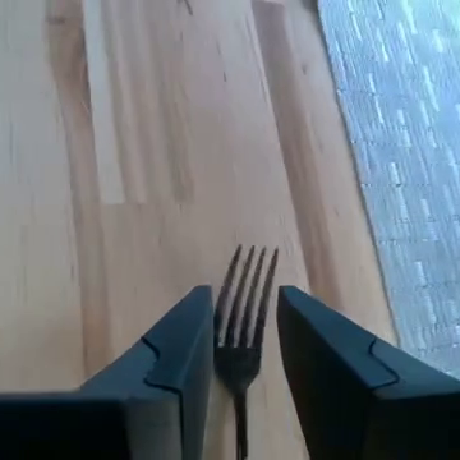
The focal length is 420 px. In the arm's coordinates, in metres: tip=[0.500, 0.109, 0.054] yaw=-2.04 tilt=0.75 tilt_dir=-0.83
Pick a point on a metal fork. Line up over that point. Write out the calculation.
Metal fork: pixel (238, 344)
Going straight down, the gripper lands at: (192, 325)
Offset right in the image: about 0.018 m
Offset up in the image: about -0.007 m
Image right, in the arm's axes = (cos(yaw), sin(yaw)) = (cos(-2.04), sin(-2.04)) = (-0.452, -0.892)
Image up, in the arm's axes = (-sin(yaw), cos(yaw)) = (0.892, -0.452)
Move = offset right * image right + offset up * image up = 0.018 * (-0.452, -0.892) + (-0.007) * (0.892, -0.452) = (-0.014, -0.013) m
Target = tip + move = (0.500, 0.109) + (-0.014, -0.013) = (0.486, 0.096) m
Length of the move = sqrt((-0.014)^2 + (-0.013)^2) = 0.019 m
Lined up already (within 0.02 m)? 0.019 < 0.02, so yes
